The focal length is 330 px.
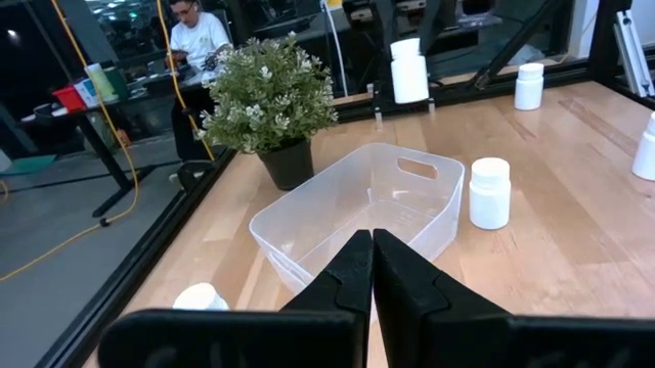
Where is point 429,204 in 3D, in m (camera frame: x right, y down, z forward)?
(0.118, 0.021, 0.395)

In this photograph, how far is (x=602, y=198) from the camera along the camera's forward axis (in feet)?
1.18

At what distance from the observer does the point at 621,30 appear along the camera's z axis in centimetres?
54.7

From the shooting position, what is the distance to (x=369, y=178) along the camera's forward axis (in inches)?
17.09

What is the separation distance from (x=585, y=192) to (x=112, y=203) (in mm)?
2910

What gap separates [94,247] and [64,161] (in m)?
2.34

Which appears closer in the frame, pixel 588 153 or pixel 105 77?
pixel 588 153

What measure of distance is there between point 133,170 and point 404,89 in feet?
9.93

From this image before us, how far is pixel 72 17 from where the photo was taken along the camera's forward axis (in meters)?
3.07

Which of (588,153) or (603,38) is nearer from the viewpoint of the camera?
(588,153)

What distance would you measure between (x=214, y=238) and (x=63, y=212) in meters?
2.91

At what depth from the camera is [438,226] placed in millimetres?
317

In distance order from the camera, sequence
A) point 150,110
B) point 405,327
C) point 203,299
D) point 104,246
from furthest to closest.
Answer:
point 150,110 > point 104,246 > point 203,299 > point 405,327

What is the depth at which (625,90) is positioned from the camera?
551mm

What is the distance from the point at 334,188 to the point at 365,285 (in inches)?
13.12

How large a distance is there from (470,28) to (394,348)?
1074 mm

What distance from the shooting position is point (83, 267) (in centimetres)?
191.1

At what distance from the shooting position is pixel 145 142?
140.32 inches

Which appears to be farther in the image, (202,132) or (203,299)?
(202,132)

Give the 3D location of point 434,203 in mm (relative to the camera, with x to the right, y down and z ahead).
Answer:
(122, 19, 388)

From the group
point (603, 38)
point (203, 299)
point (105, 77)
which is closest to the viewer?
point (203, 299)

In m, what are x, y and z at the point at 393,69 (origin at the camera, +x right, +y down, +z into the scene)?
(0.076, -0.144, 0.400)

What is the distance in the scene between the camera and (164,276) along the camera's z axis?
41.2 centimetres
